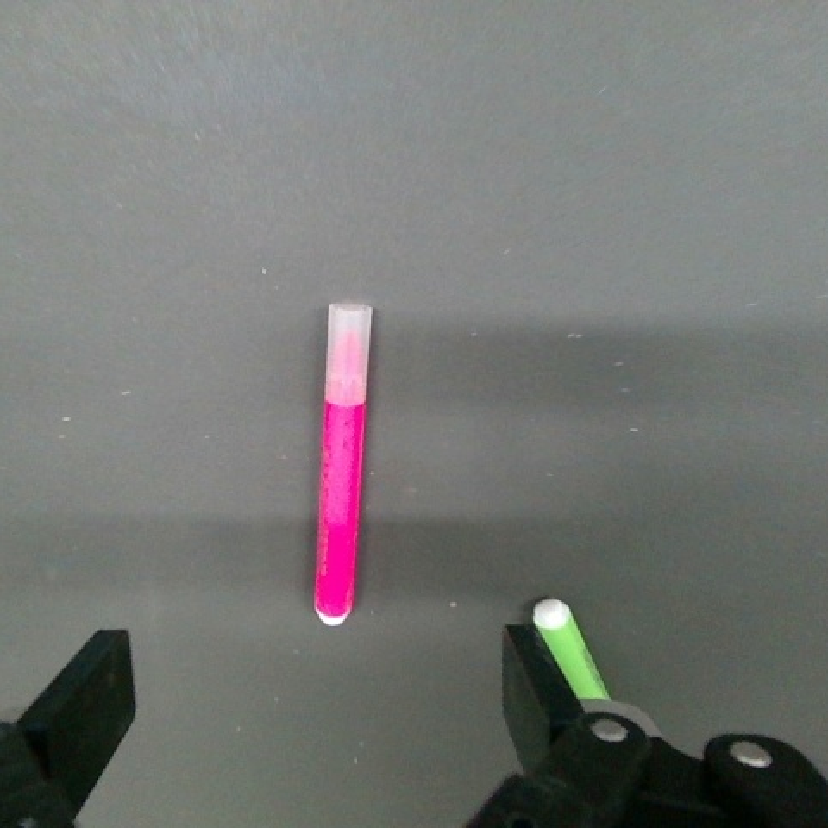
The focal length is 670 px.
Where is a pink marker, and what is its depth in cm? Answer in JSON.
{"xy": [342, 487], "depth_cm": 26.1}
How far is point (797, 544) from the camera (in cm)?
27.7
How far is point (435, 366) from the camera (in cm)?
25.4
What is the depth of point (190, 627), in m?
0.297
